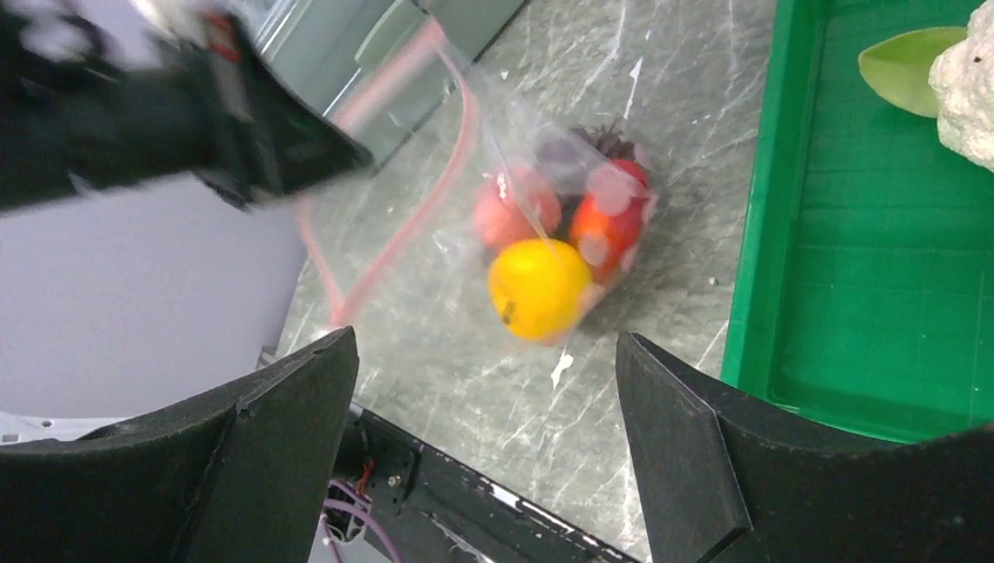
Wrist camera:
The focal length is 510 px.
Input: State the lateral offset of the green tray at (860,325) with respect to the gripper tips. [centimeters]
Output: Approximately 23.9 centimeters to the right.
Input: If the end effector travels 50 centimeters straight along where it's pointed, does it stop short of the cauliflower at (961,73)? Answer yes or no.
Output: No.
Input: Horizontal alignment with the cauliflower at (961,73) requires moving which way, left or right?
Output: Right.
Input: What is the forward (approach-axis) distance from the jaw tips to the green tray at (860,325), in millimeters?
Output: Looks like 110 millimeters.
